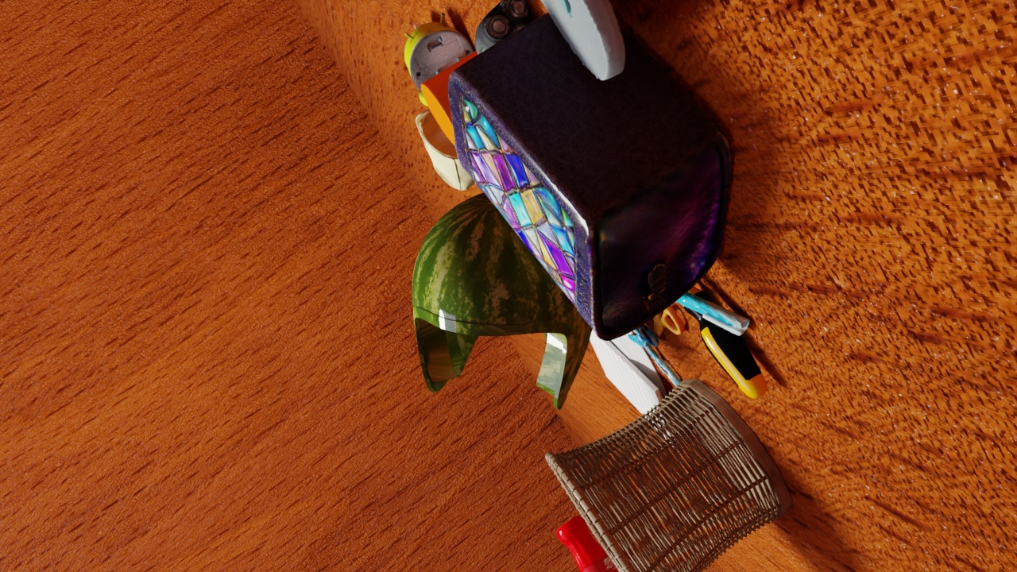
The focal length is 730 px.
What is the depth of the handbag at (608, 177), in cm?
57.5
